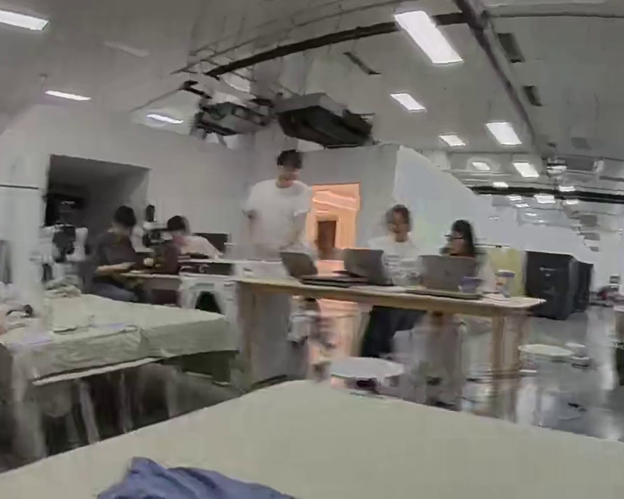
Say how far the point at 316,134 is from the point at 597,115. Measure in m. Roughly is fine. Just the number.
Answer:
5.69
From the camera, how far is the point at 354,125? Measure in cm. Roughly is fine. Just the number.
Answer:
737
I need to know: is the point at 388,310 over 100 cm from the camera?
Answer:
Yes.
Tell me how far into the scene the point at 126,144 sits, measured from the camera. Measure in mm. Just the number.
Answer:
6838
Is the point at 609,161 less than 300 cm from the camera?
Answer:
No.
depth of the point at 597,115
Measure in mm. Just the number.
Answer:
7264
